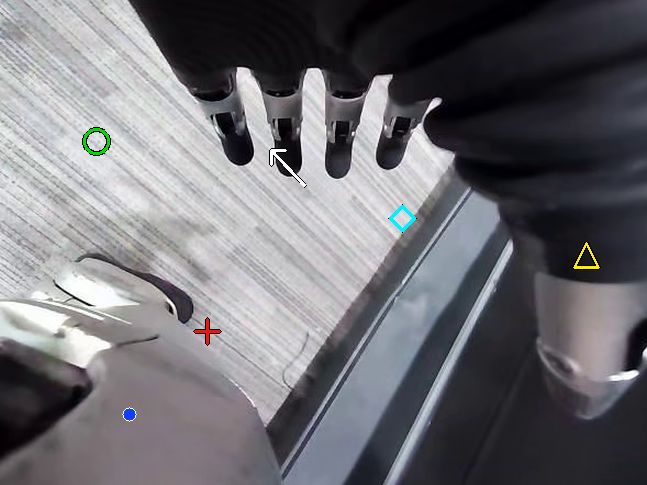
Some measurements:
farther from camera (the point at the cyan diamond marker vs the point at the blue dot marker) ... The point at the cyan diamond marker
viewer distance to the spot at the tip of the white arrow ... 64.7 cm
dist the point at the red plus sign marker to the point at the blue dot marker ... 46.6 cm
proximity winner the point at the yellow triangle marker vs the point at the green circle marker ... The point at the yellow triangle marker
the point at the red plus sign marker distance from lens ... 58.4 cm
